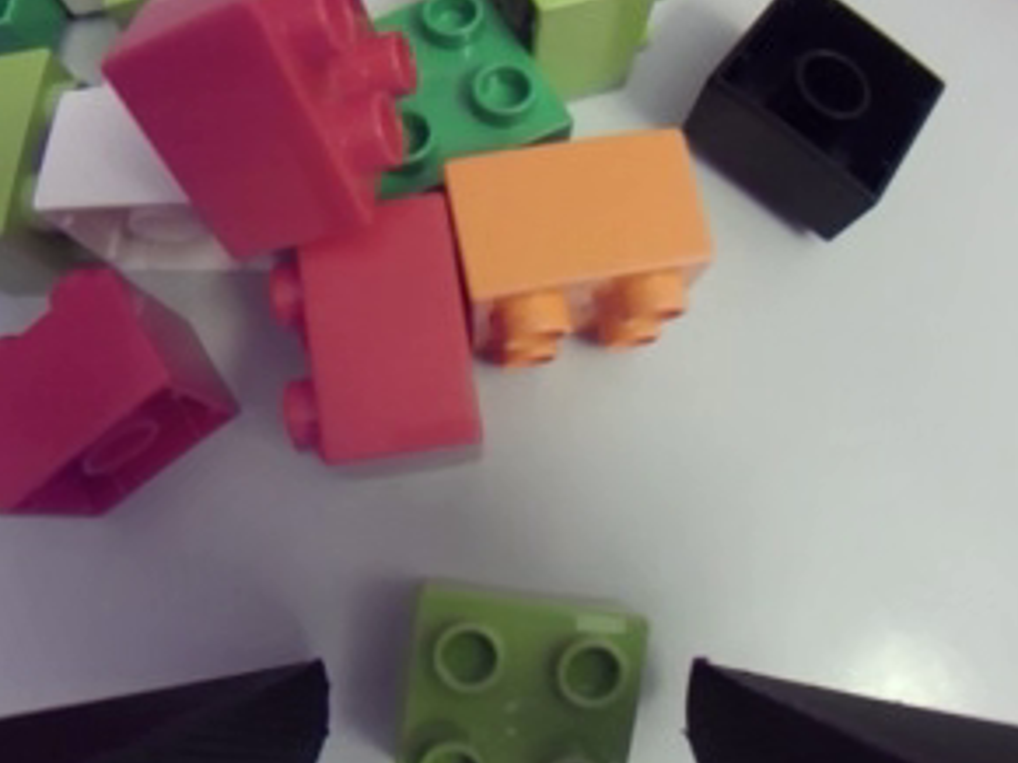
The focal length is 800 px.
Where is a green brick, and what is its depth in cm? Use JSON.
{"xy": [522, 701], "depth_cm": 10.2}
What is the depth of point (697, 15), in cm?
13.0
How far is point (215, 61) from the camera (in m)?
0.07
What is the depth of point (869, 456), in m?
0.13
